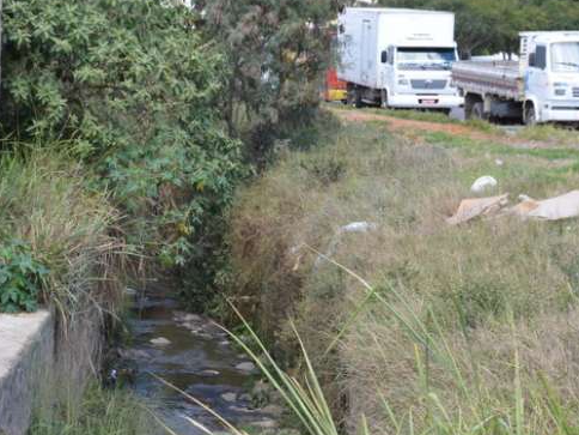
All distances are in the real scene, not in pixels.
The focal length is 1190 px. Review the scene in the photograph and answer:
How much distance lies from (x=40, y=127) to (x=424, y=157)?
645 centimetres

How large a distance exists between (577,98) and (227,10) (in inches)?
514

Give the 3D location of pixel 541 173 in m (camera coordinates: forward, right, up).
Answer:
(13.73, 2.86, 0.50)

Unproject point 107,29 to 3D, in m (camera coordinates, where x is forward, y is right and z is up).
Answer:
(11.27, -1.74, 1.79)

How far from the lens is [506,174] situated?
13.9 m

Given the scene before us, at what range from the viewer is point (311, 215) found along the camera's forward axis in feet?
42.1

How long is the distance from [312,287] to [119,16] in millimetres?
3764

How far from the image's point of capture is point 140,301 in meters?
14.8

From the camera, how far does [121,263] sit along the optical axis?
9.68 m

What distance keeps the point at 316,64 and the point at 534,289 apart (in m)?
10.8

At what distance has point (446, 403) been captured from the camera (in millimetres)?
5476

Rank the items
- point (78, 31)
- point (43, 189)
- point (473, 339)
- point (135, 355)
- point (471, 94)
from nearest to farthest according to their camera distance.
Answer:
point (473, 339) → point (43, 189) → point (78, 31) → point (135, 355) → point (471, 94)

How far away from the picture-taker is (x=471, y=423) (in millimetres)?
4185

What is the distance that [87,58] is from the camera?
427 inches

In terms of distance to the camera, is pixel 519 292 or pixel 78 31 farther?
pixel 78 31

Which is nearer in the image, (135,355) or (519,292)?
(519,292)

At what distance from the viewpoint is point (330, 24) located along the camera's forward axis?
18589 mm

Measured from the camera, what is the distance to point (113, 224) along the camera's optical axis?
9594 mm

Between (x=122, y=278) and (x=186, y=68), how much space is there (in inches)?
138

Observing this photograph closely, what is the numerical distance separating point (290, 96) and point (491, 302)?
410 inches

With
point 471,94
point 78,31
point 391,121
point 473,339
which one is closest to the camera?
point 473,339

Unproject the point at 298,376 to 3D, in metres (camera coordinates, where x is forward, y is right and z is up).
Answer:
(10.05, 0.07, -1.34)

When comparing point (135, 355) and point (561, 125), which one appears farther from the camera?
point (561, 125)
